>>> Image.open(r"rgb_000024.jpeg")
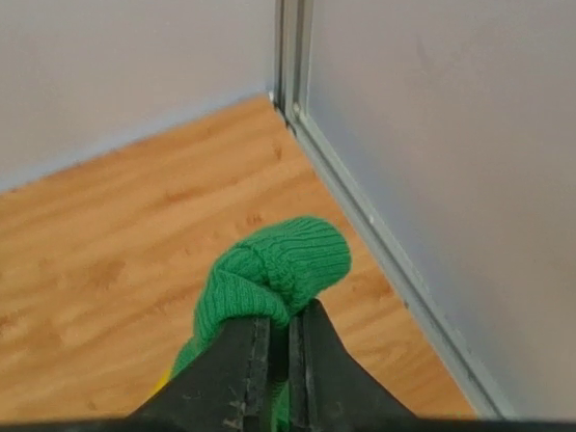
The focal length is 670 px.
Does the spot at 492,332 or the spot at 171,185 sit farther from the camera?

The spot at 171,185.

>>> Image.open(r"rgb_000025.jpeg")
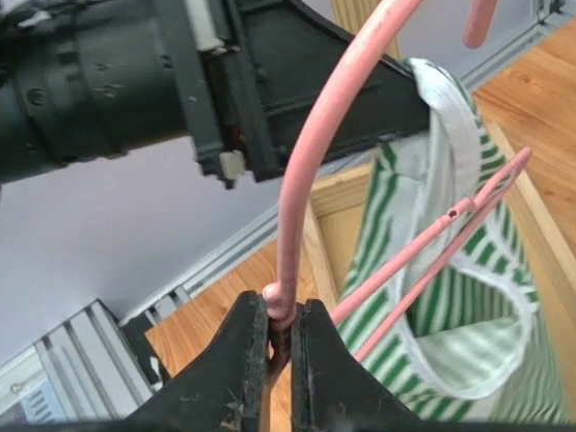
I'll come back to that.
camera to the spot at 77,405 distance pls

About 72 centimeters.

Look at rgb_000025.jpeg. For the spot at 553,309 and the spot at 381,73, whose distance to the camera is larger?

The spot at 553,309.

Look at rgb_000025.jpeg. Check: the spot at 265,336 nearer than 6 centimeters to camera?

No.

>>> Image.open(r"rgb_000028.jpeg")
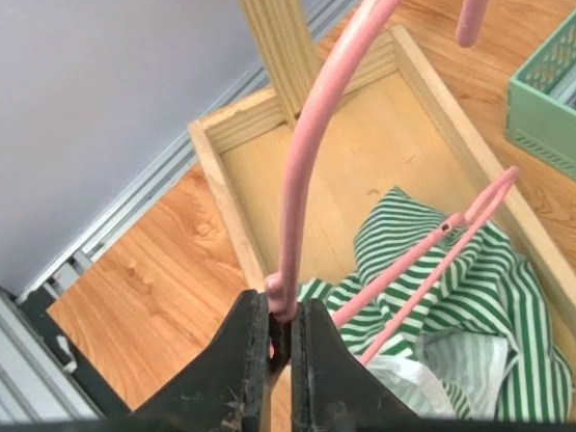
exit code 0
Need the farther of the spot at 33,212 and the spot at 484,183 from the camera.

The spot at 33,212.

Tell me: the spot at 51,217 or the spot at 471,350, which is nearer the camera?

The spot at 471,350.

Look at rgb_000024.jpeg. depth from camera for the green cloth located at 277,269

About 13 centimeters.

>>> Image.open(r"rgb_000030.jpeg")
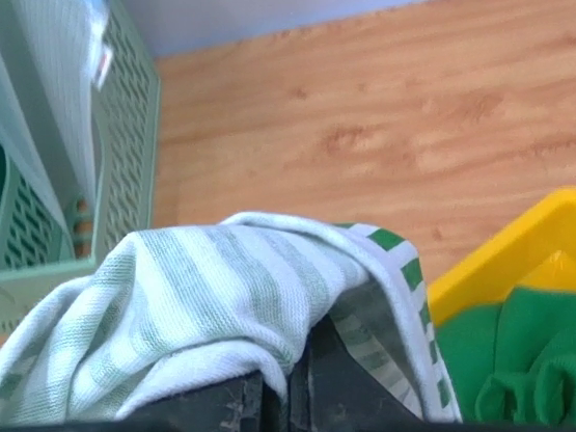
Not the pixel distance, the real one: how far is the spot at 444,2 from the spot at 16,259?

About 45 centimeters.

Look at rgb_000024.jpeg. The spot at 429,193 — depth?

About 61 centimeters.

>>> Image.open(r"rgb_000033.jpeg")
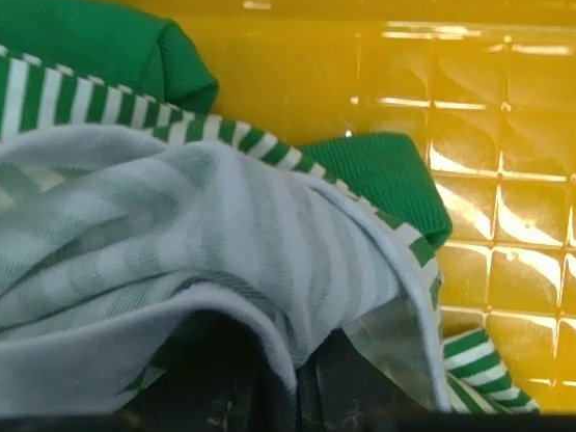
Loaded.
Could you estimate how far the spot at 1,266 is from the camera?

About 12 centimeters.

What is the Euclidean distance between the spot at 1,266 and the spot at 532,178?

About 20 centimeters.

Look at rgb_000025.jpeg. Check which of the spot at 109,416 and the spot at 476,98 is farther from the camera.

The spot at 476,98.

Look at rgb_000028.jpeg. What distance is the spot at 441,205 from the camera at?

About 61 centimeters.

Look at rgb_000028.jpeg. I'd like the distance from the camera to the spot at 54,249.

About 75 centimeters.

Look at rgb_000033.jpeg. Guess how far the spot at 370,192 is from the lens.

About 23 centimeters.

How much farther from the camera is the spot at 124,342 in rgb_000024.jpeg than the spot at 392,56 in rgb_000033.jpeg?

36 centimeters.

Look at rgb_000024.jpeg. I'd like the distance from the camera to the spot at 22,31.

About 59 centimeters.

